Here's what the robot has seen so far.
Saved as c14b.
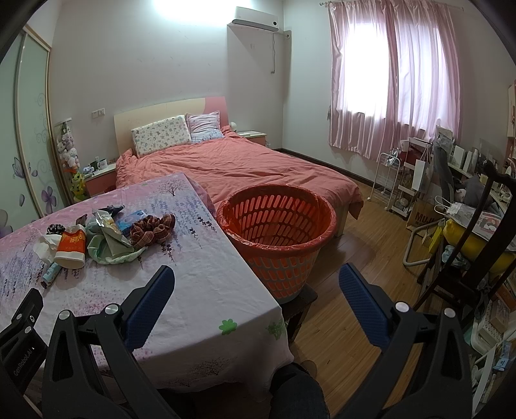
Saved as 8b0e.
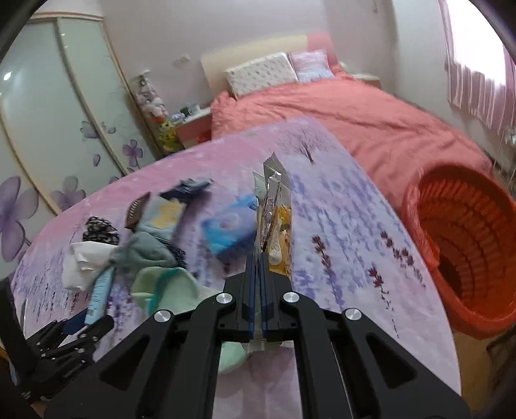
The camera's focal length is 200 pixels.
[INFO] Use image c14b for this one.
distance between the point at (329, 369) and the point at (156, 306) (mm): 949
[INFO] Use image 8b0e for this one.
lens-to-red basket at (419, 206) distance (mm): 181
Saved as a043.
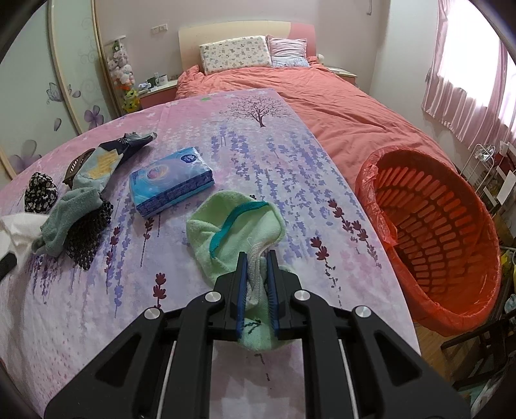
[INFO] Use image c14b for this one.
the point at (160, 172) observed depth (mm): 1393
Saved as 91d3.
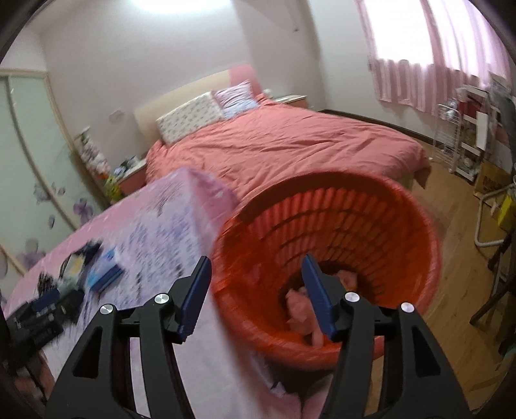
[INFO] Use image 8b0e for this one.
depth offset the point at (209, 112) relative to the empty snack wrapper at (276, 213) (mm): 1594
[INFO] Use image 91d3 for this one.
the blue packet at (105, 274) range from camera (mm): 217
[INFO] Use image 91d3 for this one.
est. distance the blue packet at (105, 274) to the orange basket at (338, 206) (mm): 392
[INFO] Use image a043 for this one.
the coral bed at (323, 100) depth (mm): 1006
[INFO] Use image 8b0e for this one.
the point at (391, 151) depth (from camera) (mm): 629
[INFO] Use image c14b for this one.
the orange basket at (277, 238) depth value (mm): 637
